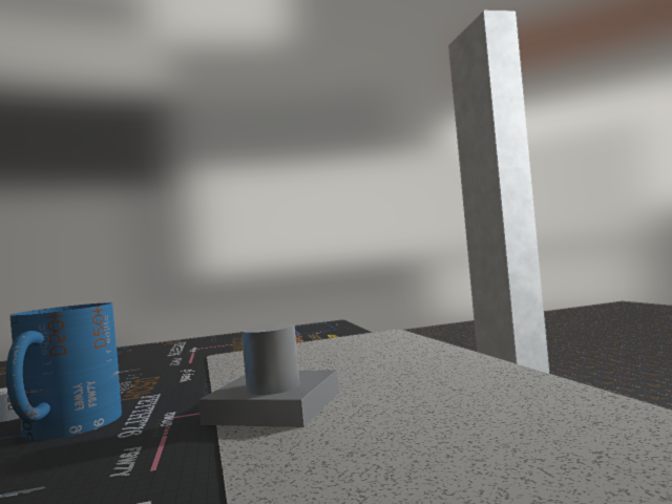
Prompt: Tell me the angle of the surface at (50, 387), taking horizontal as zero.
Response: roughly 90°

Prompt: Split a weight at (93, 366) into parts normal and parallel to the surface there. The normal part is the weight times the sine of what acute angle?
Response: roughly 0°

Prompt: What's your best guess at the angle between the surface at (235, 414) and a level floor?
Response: roughly 90°

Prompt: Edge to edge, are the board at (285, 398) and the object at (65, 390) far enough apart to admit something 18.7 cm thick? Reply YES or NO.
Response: NO

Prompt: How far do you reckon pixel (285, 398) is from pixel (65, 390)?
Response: roughly 17.7 cm

